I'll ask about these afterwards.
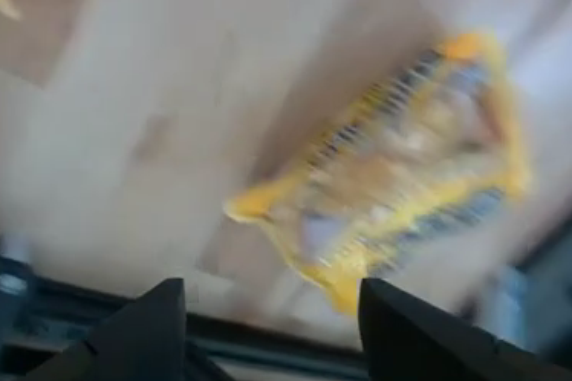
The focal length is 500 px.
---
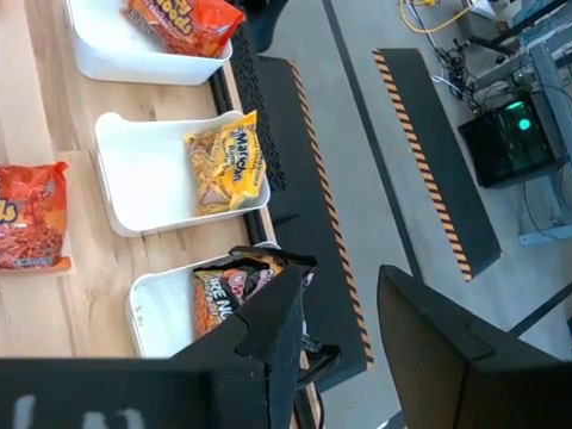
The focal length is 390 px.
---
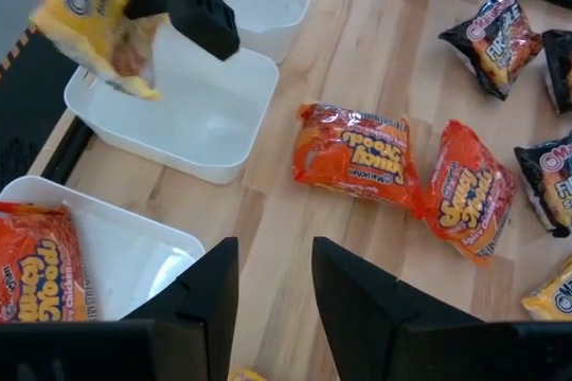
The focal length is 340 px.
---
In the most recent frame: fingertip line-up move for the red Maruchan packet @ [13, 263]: 7.9 inches to the left, then 3.7 inches down.
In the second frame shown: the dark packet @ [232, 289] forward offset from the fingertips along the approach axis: 11.5 inches.
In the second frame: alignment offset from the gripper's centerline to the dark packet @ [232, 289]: 3.8 inches to the left, then 7.1 inches down.
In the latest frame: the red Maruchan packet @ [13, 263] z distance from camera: 11.0 inches.
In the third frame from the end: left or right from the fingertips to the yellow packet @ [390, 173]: Right.
